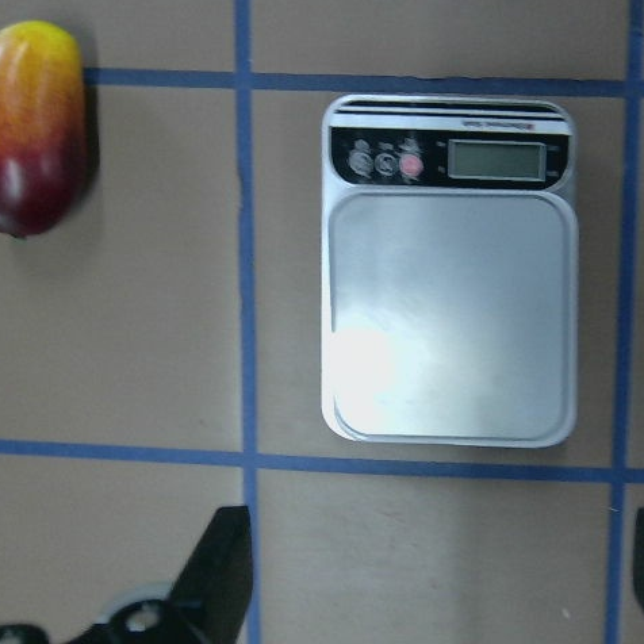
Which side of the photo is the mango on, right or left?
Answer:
left
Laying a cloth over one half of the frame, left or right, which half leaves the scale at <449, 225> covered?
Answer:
right
